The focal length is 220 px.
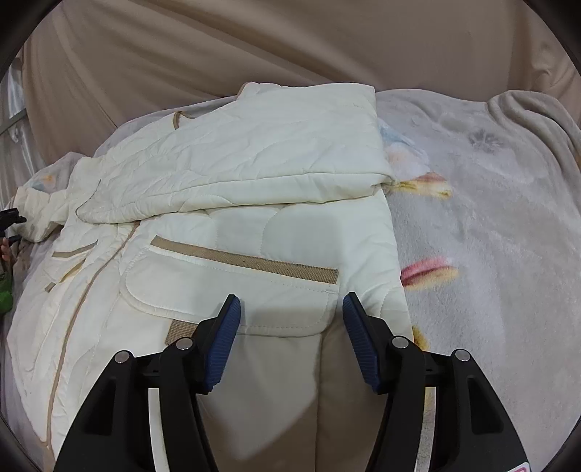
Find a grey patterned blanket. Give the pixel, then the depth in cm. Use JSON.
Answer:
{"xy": [483, 232], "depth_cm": 12.6}

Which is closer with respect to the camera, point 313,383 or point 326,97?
point 313,383

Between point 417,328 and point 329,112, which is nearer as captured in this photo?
point 417,328

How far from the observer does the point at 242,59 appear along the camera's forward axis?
11.55 inches

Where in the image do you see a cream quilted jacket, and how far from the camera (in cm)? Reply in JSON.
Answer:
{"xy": [225, 203], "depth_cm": 16.4}

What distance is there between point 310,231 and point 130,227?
0.614ft

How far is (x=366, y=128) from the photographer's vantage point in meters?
0.17

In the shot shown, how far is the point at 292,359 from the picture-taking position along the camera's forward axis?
9.8 cm

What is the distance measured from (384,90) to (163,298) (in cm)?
45.2

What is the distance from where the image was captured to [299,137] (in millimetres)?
171

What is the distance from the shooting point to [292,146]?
0.17 m

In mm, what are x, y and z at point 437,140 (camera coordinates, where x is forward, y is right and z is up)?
(218, 182, 126)

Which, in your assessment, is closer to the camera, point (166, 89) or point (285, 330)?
point (285, 330)

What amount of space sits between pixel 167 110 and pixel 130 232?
0.37 m

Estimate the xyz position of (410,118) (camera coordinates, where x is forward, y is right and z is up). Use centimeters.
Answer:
(25.8, 17.2, 17.9)

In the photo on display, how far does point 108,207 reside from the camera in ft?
0.62

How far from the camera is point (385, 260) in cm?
12.3

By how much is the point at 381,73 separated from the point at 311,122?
0.869 feet

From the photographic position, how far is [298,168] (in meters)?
0.15
